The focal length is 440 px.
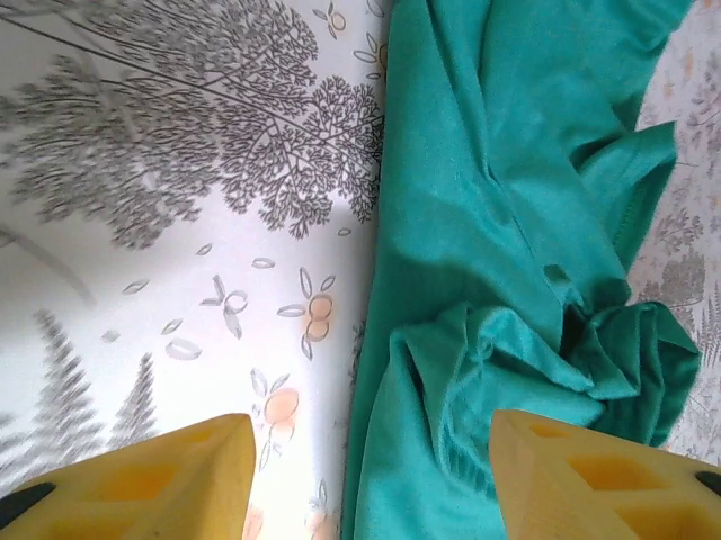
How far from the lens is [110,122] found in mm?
113

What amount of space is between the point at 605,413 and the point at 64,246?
0.788ft

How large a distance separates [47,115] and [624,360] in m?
0.252

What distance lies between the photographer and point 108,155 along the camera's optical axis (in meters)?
0.114

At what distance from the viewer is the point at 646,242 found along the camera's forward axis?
1.056ft

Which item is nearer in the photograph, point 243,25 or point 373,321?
point 243,25

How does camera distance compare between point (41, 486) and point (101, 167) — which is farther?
point (101, 167)

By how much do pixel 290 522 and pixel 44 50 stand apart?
0.164 meters

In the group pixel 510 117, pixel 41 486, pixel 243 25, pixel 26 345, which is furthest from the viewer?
pixel 510 117

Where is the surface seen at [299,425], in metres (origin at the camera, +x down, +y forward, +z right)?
(0.056, 0.159, -0.024)

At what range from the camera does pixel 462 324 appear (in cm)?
15.2

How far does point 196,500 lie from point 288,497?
0.107 metres

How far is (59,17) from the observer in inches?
4.11

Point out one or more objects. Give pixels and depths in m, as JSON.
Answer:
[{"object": "shirt", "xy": [484, 225], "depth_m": 0.188}]

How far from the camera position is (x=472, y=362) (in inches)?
5.91

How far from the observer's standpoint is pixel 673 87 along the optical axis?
318mm

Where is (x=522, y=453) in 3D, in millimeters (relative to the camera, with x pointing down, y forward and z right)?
(32, 75, 27)

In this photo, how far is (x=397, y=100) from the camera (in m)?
0.153
